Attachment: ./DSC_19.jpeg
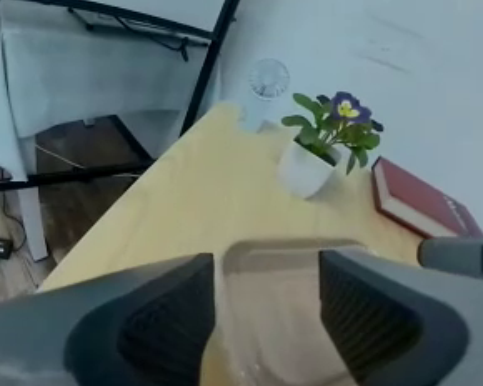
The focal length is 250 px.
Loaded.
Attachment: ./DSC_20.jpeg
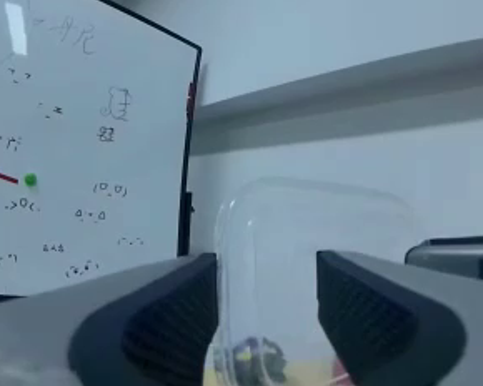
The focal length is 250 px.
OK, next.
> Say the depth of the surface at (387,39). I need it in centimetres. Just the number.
47.7
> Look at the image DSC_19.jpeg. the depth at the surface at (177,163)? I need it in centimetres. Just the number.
28.6
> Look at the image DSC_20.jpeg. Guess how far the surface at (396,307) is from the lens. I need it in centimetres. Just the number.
7.0
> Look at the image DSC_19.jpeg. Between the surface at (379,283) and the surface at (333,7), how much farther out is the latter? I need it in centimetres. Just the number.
45.9
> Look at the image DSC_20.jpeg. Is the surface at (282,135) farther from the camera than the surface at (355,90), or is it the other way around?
surface at (282,135)
